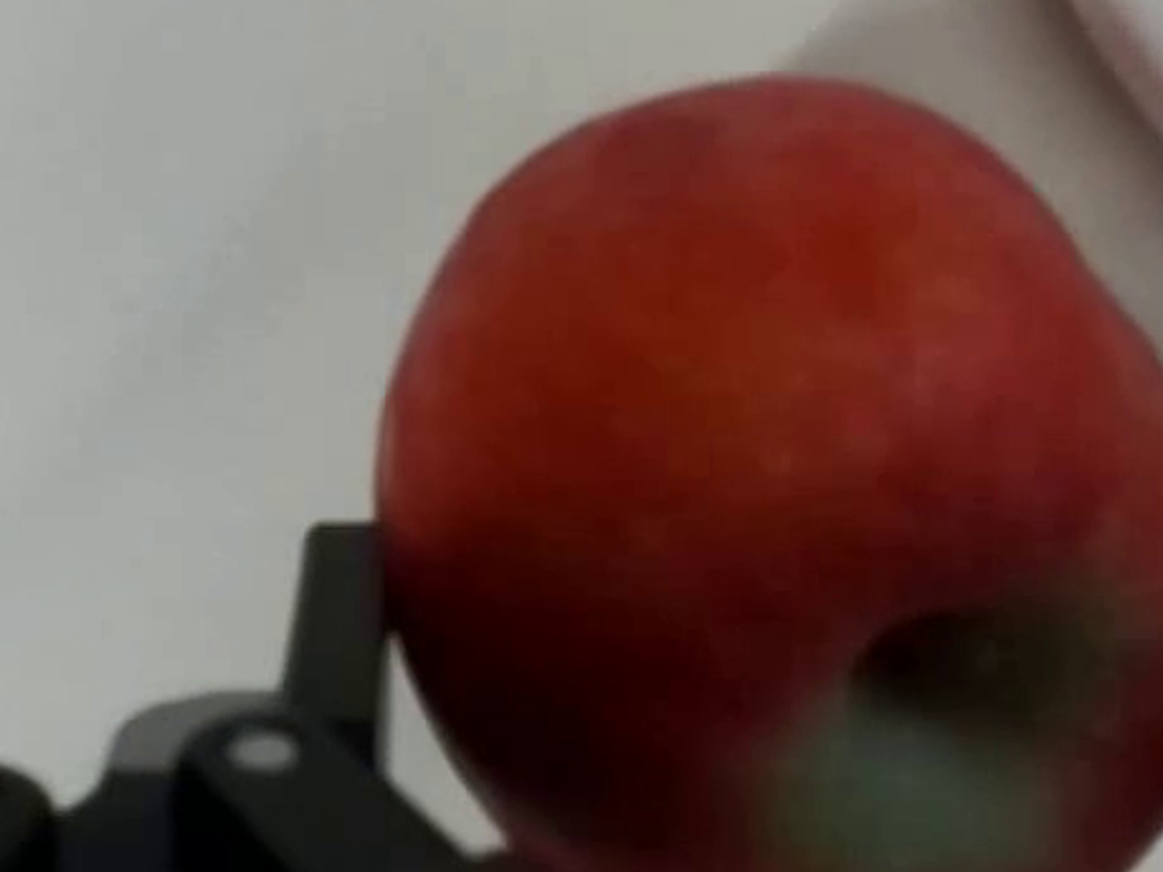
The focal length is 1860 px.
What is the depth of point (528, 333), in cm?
13.1
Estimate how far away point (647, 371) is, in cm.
12.5
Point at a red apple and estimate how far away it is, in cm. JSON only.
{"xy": [768, 434], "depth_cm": 12.2}
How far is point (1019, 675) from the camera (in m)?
0.13
